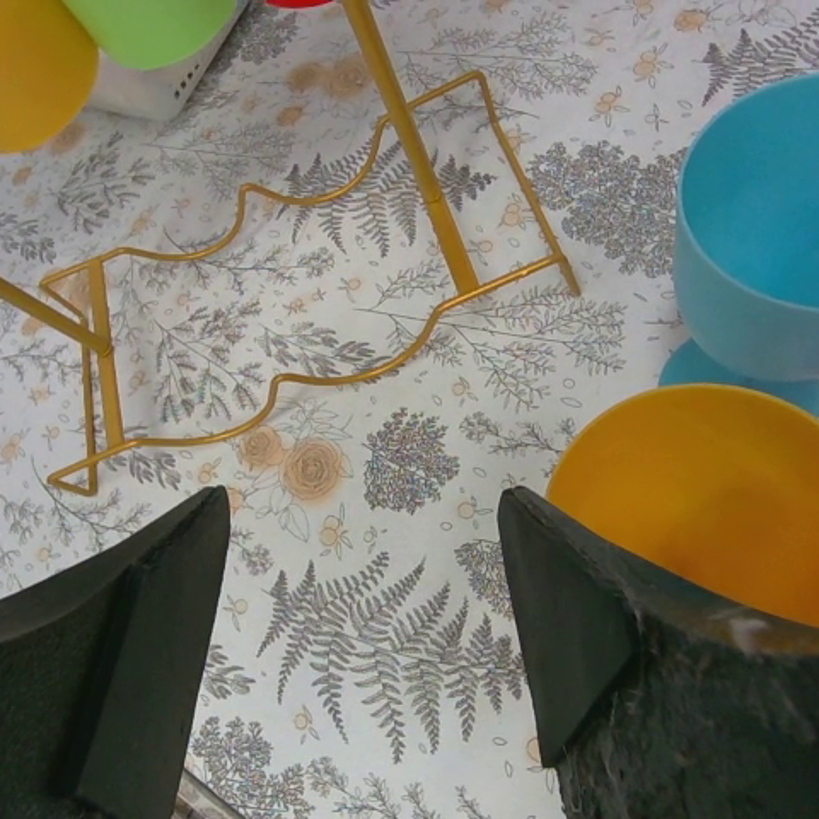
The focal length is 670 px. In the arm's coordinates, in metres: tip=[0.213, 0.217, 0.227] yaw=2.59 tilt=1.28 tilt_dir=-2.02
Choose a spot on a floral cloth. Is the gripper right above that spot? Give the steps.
Floral cloth: at (364, 686)
Spot straight below the gripper: (517, 607)
Offset right in the image ≈ -0.083 m
Offset up in the image ≈ -0.038 m
Image right, in the arm's axes = (cos(yaw), sin(yaw)) = (cos(2.59), sin(2.59)) = (-0.852, 0.524)
Image up, in the arm's axes = (-sin(yaw), cos(yaw)) = (-0.524, -0.852)
Move = offset right * image right + offset up * image up = -0.083 * (-0.852, 0.524) + (-0.038) * (-0.524, -0.852) = (0.091, -0.011) m
New position = tip + move = (0.213, 0.217) + (0.091, -0.011) = (0.304, 0.206) m
Distance to move = sqrt(0.091^2 + (-0.011)^2) = 0.092 m
Lined up (within 0.02 m)? 0.092 >= 0.02, so no
